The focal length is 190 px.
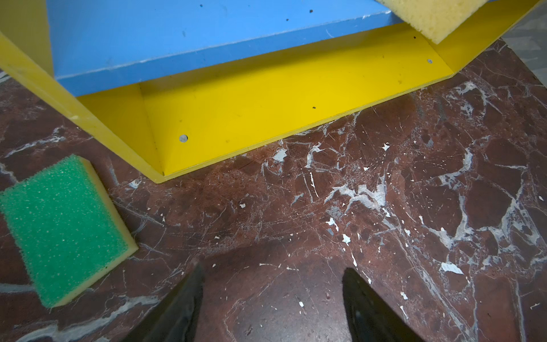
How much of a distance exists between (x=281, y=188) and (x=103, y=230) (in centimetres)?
18.2

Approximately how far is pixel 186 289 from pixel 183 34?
12.5 centimetres

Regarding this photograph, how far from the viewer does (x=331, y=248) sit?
22.1cm

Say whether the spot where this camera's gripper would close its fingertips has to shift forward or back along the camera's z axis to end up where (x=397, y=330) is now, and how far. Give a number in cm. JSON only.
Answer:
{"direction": "back", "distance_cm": 3.5}

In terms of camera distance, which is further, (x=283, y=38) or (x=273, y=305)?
(x=273, y=305)

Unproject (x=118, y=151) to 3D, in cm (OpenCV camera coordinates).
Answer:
(-11.9, -1.4, 14.9)

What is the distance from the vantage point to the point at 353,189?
0.820 feet

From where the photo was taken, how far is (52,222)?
17.7 centimetres

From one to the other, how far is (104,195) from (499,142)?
56.2cm

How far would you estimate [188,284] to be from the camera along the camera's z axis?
80mm

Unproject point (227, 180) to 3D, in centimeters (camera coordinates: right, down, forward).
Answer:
(-5.4, 1.1, 23.2)

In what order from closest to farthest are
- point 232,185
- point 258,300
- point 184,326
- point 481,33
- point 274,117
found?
point 184,326 → point 258,300 → point 232,185 → point 274,117 → point 481,33

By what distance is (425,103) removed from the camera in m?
0.320

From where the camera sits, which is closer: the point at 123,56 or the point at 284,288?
the point at 123,56

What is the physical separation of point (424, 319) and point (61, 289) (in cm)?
35.1

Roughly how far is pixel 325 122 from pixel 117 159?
0.268 meters

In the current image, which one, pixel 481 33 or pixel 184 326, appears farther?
pixel 481 33

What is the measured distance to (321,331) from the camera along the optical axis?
19.2cm

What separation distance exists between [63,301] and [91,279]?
23 mm

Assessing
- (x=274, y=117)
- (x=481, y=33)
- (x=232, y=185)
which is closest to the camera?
(x=232, y=185)

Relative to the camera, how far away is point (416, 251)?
23.3 centimetres

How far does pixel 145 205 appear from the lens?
0.212m

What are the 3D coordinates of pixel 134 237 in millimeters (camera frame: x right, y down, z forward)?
(-144, 66, 200)

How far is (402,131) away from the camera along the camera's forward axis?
0.293 m

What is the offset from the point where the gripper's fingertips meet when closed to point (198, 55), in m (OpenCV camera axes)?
(-0.042, -0.113, 0.017)

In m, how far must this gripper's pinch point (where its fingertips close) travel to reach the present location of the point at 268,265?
0.121

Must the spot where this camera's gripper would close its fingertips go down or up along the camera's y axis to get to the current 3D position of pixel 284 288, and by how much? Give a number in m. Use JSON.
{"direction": "down", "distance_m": 0.065}
